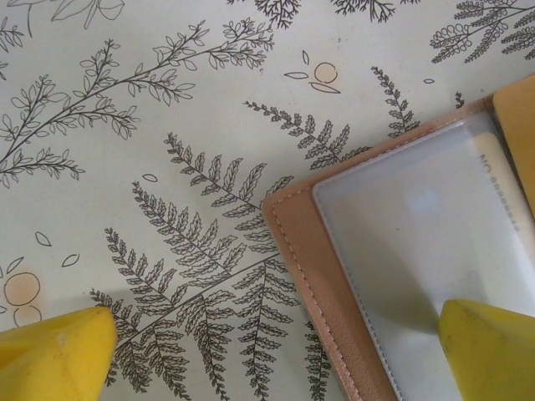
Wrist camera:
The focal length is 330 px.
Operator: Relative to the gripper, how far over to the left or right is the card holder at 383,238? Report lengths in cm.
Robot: 3.4 centimeters to the right.
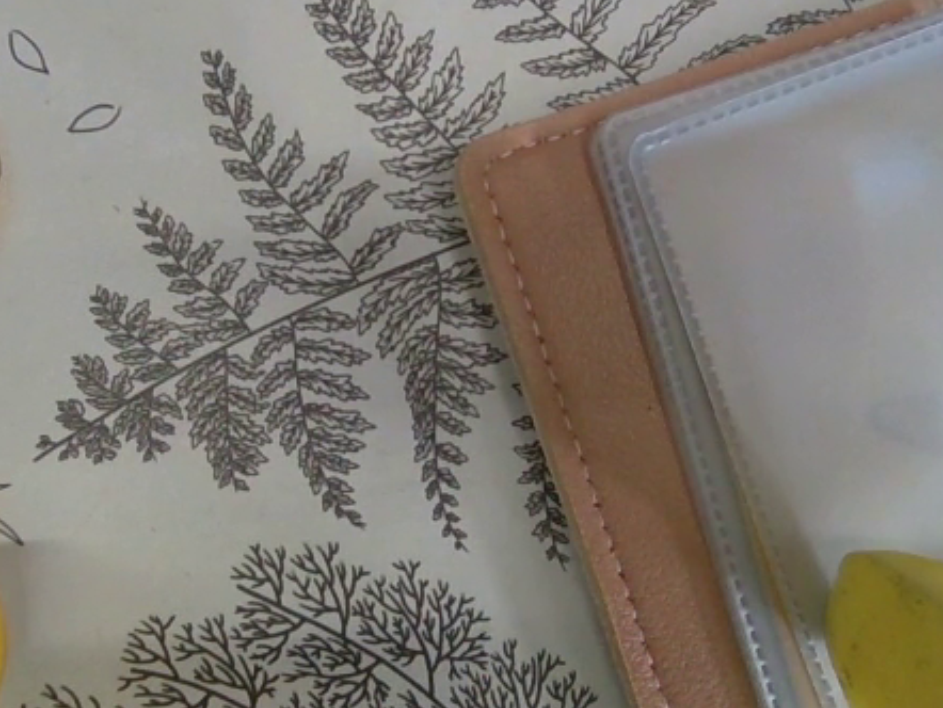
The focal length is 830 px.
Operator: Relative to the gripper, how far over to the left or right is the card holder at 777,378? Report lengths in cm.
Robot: 4.5 centimeters to the right.
